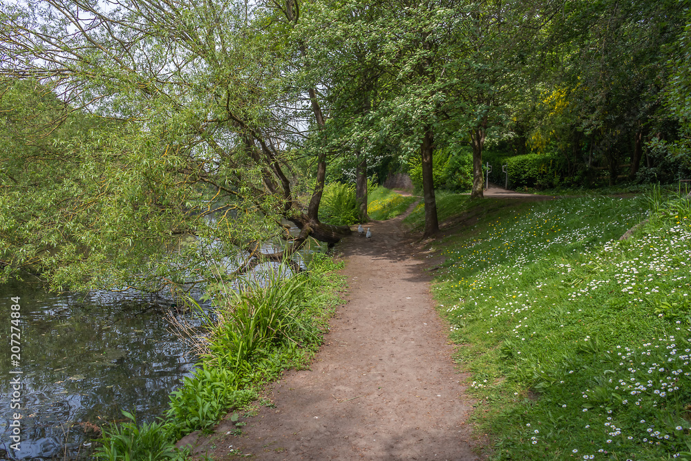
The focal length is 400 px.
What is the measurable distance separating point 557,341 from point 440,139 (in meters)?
8.65

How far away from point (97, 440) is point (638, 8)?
12454mm

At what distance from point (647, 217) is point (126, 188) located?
30.2 ft

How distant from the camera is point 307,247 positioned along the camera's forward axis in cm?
1347

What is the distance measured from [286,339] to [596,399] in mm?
4070

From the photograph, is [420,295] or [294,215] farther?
[294,215]

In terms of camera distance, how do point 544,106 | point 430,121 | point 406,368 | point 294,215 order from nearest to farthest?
point 406,368, point 430,121, point 294,215, point 544,106

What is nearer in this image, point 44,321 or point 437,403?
point 437,403

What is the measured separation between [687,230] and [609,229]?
1789 mm

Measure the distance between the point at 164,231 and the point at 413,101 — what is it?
656cm

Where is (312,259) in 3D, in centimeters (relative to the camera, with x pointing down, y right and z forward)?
(89, -101, 1238)

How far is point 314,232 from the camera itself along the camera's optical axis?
47.6 feet

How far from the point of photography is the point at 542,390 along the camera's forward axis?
405cm

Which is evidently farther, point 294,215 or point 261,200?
point 294,215

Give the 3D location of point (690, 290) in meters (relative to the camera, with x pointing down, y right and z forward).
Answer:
(0.65, 3.75, 4.39)

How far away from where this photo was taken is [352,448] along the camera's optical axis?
3.84 meters

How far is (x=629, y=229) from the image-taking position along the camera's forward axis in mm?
6930

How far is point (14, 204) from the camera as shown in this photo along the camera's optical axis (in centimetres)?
845

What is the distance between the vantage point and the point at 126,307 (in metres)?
10.4

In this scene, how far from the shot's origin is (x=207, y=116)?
8516mm

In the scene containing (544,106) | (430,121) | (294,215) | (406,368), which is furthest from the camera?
(544,106)

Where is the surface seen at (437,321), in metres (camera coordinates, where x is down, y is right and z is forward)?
(1.62, 1.62, 7.17)

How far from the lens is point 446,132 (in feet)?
38.2
